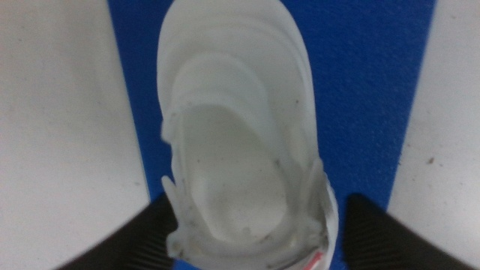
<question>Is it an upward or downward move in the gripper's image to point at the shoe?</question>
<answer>up</answer>
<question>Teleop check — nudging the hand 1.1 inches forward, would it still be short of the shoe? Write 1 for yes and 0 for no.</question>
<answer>0</answer>
